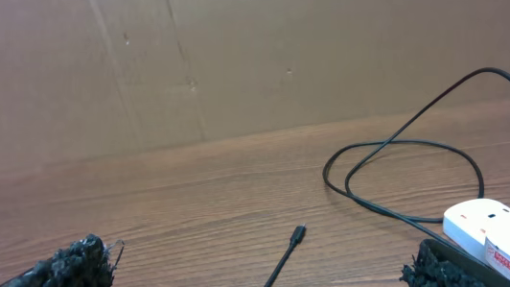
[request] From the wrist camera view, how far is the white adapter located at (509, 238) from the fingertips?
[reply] 0.248 m.
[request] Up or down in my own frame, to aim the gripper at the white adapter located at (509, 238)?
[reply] Down.
